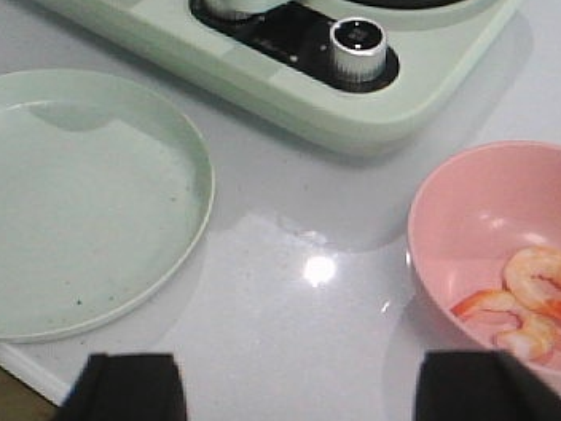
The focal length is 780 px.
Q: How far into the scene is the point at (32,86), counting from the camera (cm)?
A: 48.0 centimetres
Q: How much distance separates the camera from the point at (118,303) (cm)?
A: 40.1 centimetres
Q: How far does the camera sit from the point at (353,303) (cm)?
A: 41.6 centimetres
